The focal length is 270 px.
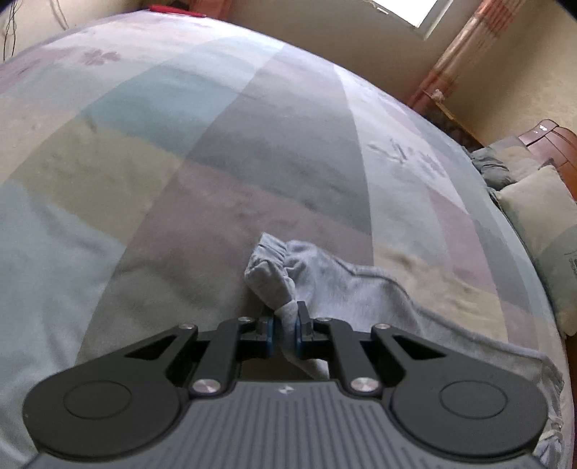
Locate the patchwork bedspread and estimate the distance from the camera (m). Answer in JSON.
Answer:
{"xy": [216, 144], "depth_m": 0.300}

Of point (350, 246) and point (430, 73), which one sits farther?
point (430, 73)

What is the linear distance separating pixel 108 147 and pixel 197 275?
180 millimetres

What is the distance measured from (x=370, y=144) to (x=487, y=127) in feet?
6.134

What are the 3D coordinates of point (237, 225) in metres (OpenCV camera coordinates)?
(-0.044, -0.016, 0.245)

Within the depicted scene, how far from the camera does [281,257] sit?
8.36 inches

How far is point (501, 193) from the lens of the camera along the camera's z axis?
2.744 feet

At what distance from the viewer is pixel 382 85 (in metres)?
1.769

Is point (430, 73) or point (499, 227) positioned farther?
point (430, 73)

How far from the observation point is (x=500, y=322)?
35.7 centimetres

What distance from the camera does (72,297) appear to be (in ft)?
0.483

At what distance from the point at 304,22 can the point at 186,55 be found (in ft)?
5.380

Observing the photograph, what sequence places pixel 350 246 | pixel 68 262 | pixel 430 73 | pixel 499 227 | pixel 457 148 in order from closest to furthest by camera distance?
pixel 68 262, pixel 350 246, pixel 499 227, pixel 457 148, pixel 430 73

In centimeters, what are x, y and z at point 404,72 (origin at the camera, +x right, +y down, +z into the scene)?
(93.9, -134.5, 165.8)

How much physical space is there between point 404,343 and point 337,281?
0.150 m

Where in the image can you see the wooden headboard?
(555, 137)

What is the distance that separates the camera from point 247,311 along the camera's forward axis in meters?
0.202

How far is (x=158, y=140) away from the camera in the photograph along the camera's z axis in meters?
0.267

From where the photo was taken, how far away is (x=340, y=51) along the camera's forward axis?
162.7 cm
